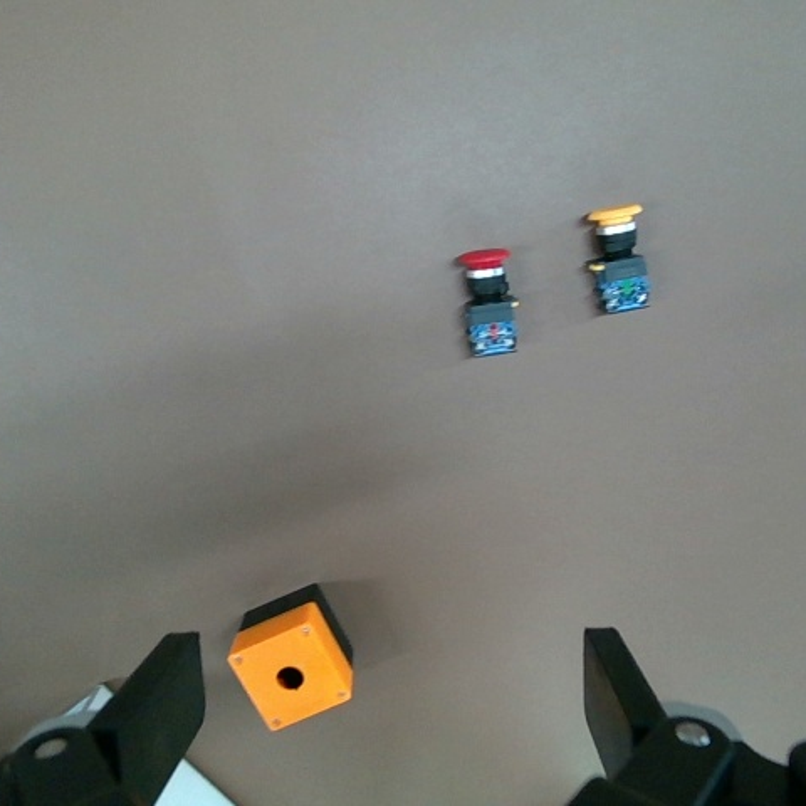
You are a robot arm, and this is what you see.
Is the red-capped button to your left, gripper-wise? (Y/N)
N
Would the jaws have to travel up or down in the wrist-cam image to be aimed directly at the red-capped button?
For pointing at the red-capped button, the required shift in the wrist image is up.
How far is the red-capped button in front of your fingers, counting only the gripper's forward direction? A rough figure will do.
Along the gripper's pointing direction, the red-capped button lies ahead of the fingertips by 326 millimeters.
